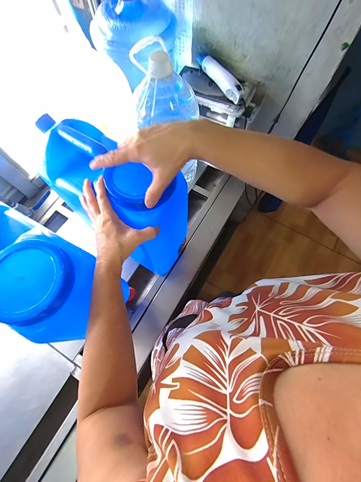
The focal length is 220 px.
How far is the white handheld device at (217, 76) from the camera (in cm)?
66.3
